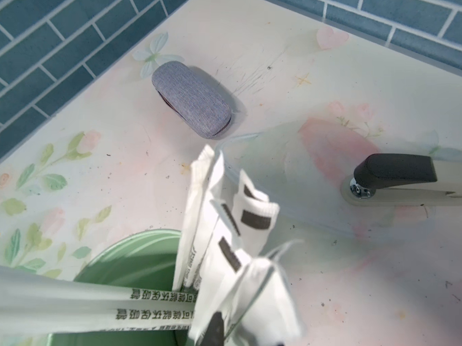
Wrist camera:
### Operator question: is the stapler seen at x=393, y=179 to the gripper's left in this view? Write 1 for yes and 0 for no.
0

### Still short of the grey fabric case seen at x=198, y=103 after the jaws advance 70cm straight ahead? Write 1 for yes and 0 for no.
0

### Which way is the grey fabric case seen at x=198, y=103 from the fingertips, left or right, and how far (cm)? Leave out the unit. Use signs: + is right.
-5.4

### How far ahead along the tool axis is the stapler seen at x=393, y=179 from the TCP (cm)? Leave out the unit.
13.9

